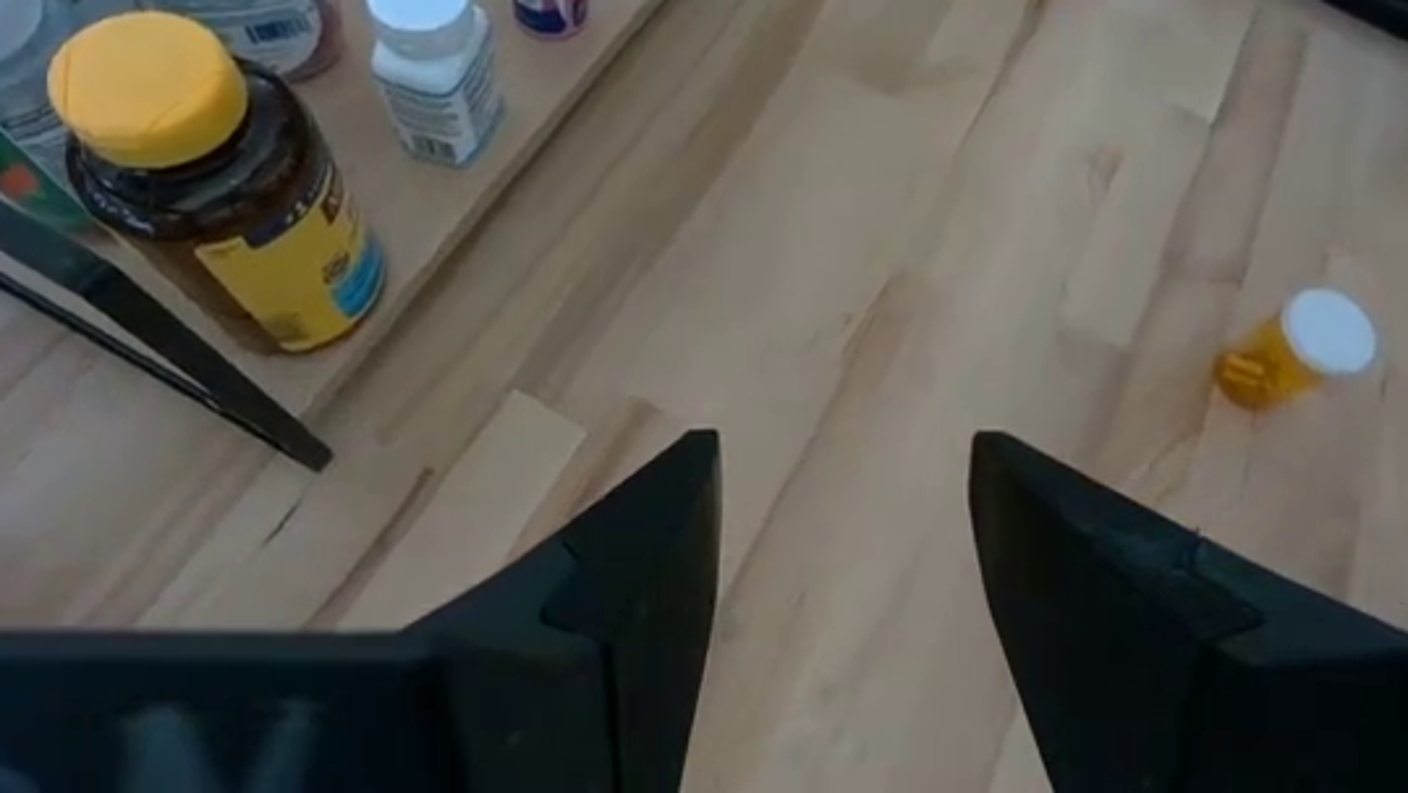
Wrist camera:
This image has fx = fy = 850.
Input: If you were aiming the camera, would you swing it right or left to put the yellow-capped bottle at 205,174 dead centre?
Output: left
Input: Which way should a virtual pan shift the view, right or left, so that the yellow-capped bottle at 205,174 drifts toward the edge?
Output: right
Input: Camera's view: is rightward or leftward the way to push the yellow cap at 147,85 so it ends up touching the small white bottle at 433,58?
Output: rightward
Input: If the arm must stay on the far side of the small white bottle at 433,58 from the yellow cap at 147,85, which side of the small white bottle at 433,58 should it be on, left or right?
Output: right
